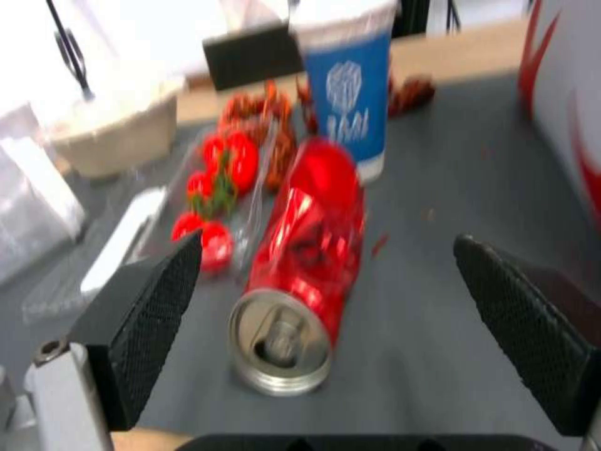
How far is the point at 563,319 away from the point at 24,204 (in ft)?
1.222

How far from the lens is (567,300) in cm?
7.9

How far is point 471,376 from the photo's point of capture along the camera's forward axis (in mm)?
147

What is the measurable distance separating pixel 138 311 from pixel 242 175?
0.741 ft

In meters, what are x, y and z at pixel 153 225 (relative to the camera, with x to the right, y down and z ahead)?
(-0.139, -0.002, 0.285)

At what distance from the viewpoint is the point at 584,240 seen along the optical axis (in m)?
0.182

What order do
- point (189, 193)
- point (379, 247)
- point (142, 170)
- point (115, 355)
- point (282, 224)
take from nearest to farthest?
point (115, 355) < point (282, 224) < point (379, 247) < point (189, 193) < point (142, 170)

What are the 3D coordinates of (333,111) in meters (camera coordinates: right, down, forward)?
(0.028, -0.074, 0.256)

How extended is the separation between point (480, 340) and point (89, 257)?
12.68 inches

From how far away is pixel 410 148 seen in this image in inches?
11.67

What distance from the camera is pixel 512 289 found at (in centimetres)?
8.9

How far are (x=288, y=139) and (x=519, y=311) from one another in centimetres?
26.3

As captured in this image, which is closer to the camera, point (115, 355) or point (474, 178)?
point (115, 355)

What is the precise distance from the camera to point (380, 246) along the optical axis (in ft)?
0.717

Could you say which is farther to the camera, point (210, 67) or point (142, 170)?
point (210, 67)

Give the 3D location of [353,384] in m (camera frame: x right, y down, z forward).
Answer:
(0.027, 0.061, 0.157)

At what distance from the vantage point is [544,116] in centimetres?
25.9

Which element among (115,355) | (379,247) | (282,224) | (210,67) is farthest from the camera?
(210,67)

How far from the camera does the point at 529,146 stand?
0.841 ft

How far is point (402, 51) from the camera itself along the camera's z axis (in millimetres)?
498

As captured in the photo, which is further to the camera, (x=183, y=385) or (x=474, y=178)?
(x=474, y=178)

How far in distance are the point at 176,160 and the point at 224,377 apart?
266 mm

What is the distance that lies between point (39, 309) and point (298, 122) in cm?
29.9
